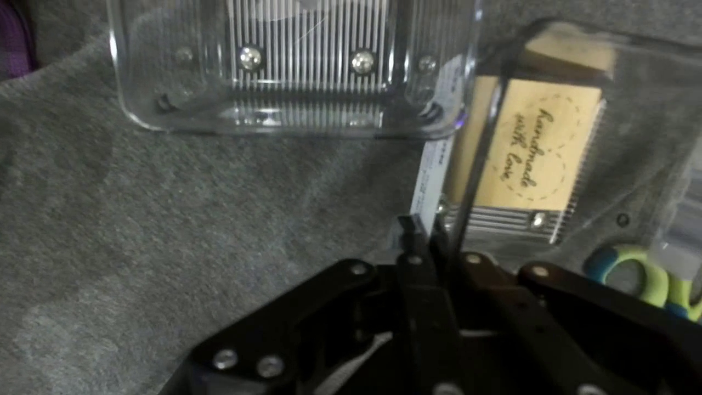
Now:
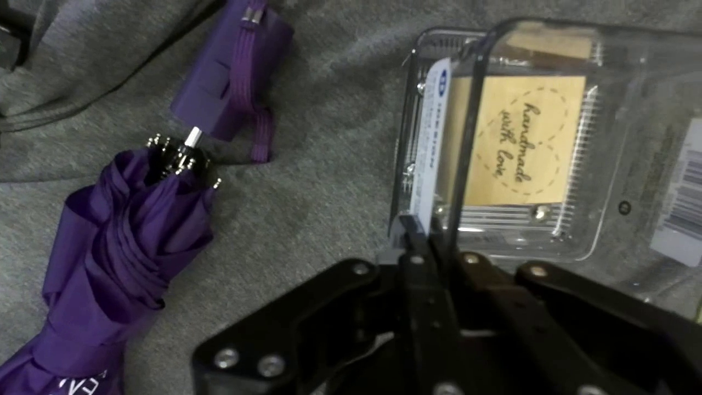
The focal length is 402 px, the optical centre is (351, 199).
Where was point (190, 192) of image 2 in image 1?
out of view
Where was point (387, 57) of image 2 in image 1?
out of view
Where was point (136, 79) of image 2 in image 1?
out of view
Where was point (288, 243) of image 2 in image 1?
[96, 193]
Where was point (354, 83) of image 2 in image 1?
out of view
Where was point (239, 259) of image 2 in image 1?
[36, 221]
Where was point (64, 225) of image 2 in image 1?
out of view
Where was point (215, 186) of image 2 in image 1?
out of view
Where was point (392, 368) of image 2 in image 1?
on the gripper
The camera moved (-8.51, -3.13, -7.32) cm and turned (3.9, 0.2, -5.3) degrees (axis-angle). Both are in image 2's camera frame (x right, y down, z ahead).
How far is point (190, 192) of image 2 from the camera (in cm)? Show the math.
In image 1: out of view, so can't triangulate
Depth ≈ 22.6 cm
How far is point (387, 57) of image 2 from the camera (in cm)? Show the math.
In image 1: out of view, so can't triangulate
Depth ≈ 24.8 cm
